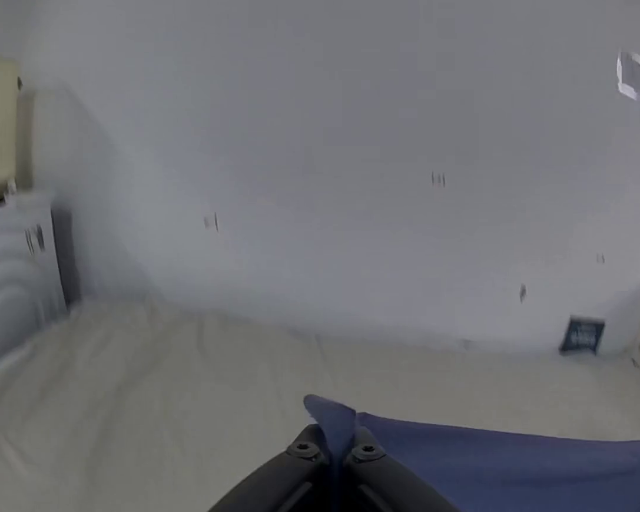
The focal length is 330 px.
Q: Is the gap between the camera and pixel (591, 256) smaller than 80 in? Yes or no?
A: Yes.
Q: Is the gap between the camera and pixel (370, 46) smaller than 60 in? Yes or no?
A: Yes.
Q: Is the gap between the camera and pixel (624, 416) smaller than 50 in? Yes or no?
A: Yes.
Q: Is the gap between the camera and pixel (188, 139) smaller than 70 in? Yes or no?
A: Yes.
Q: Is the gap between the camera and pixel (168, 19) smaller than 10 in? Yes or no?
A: No.
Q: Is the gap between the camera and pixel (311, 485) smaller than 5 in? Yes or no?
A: Yes.
